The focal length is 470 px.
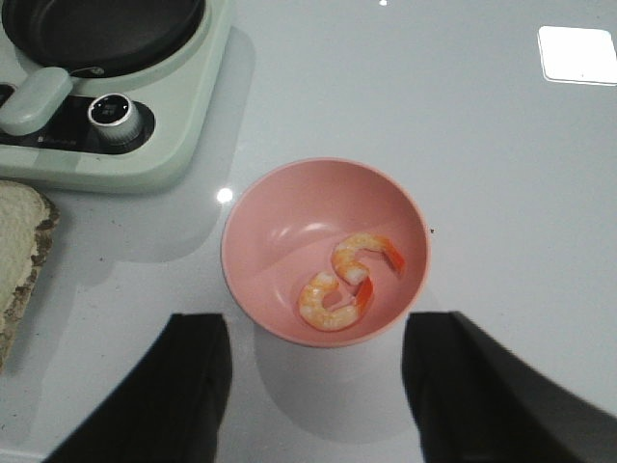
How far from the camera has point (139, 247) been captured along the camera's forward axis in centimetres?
37.5

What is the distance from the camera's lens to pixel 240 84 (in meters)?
0.46

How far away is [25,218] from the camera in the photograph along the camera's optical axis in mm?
339

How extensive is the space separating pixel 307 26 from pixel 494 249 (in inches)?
11.52

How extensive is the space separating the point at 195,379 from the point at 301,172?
0.853 ft

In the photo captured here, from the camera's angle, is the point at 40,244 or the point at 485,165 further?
the point at 485,165

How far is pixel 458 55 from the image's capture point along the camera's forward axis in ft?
1.53

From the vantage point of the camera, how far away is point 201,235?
37.8cm

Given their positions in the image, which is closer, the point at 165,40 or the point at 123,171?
the point at 123,171

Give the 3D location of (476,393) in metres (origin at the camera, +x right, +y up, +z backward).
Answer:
(0.031, -0.031, -0.086)

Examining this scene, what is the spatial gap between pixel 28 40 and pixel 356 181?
0.952ft

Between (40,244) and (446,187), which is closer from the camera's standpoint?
(40,244)

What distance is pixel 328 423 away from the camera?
30.9 cm

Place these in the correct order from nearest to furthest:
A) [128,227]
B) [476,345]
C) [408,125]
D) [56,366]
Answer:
[476,345], [56,366], [128,227], [408,125]

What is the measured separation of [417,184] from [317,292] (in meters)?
0.13

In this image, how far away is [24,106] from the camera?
1.031 feet

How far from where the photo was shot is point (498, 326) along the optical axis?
336 millimetres

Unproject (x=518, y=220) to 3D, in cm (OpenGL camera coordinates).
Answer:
(16.7, 0.0, -37.6)

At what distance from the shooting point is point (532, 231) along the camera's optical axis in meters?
0.37

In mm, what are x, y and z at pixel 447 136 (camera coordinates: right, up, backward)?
(125, 74, -418)

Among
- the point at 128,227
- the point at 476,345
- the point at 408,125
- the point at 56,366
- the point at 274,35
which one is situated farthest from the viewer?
the point at 274,35

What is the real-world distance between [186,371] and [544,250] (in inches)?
13.47

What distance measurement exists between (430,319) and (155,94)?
1.069 feet
